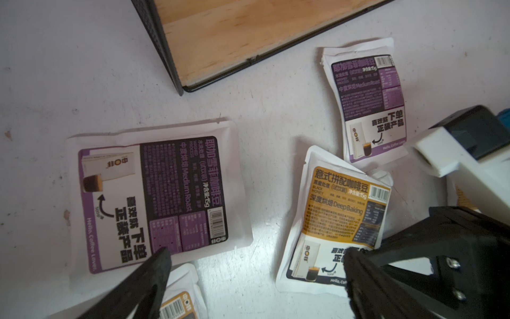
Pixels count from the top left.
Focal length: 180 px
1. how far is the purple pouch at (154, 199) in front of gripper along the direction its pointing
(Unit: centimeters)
4.2 cm
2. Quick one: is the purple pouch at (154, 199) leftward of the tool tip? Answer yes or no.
Yes
